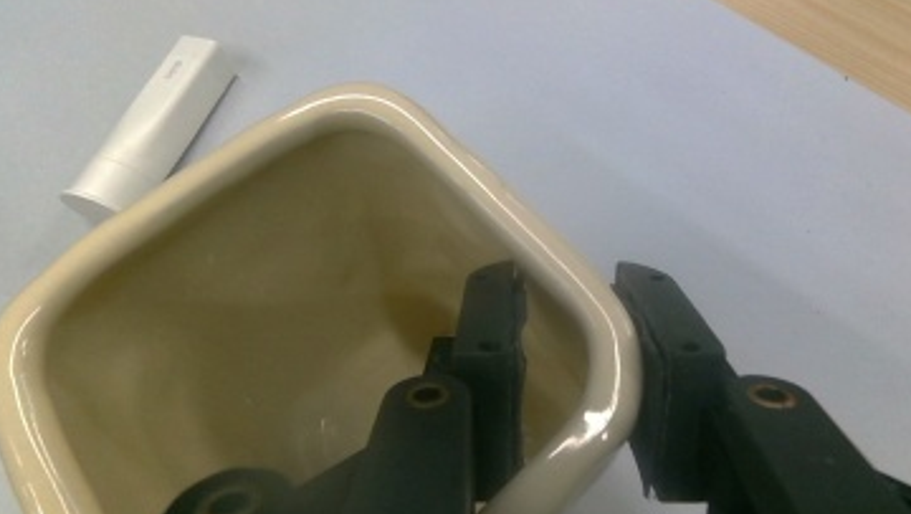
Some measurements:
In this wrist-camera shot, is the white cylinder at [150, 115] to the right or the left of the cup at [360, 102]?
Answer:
left
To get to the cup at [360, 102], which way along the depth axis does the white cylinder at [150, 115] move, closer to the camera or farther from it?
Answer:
closer
